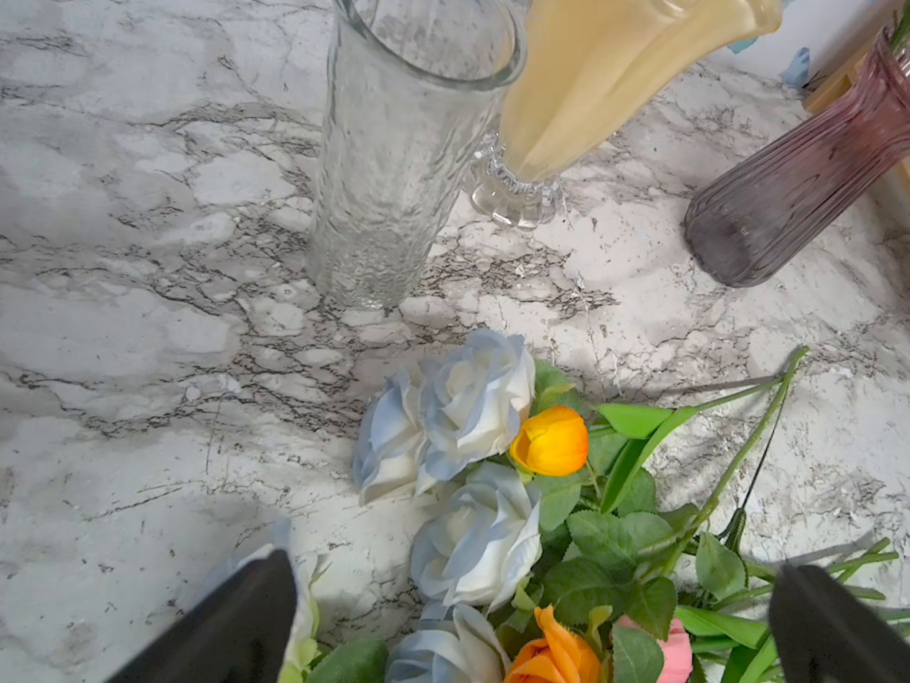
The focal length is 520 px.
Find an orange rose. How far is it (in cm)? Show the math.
Location: (551, 446)
Edges: (522, 425), (586, 457)
Size in pixels = √((586 − 522)² + (457 − 425)²) = 72 px
Actual size ≈ 3.6 cm
Depth = focal length × actual size ÷ size in pixels = 520 × 3.6 ÷ 72 = 26.0 cm
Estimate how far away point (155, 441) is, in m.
0.271
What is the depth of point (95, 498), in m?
0.252
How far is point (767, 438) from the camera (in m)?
0.443
